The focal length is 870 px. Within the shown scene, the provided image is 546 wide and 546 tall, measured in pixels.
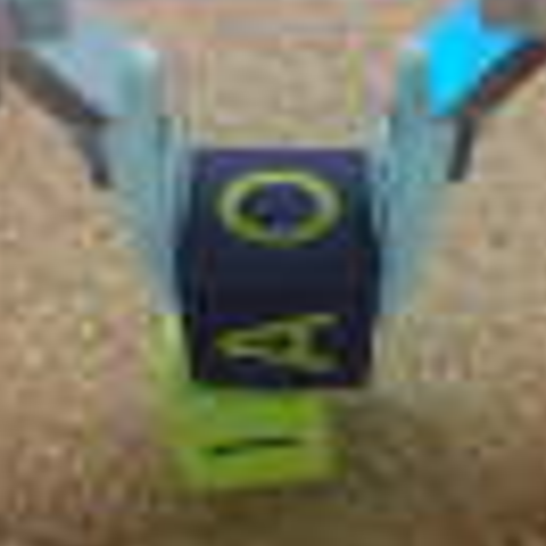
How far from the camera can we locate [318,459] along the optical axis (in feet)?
0.644

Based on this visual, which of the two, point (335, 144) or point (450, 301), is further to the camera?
point (335, 144)

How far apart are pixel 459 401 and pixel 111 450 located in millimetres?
86

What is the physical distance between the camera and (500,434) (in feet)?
0.678

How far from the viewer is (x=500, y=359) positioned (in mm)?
221

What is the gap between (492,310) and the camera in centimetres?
23.2

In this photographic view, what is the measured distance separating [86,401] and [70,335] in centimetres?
2.3

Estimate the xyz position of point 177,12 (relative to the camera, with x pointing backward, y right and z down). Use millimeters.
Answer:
(-344, -37, -103)

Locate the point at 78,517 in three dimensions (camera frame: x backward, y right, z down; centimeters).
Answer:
(-20.3, -4.4, 5.6)

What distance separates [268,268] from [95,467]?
7.5 cm

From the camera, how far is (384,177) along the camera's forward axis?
17.4 cm

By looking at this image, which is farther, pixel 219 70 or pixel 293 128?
pixel 219 70

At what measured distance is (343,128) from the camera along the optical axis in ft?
0.946

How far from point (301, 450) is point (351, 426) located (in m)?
0.023

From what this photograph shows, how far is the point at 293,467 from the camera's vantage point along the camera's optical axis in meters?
0.198

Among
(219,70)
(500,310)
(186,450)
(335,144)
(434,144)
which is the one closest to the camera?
(434,144)

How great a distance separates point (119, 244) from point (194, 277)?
9.5cm

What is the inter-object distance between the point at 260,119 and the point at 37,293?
96 millimetres

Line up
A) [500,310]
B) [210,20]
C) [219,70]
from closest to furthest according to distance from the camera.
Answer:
[500,310], [219,70], [210,20]

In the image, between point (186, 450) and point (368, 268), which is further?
point (186, 450)

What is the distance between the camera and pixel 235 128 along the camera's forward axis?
0.962 ft

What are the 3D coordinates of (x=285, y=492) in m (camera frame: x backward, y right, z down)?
(-0.202, 0.003, 0.051)

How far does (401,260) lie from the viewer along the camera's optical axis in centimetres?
17.9
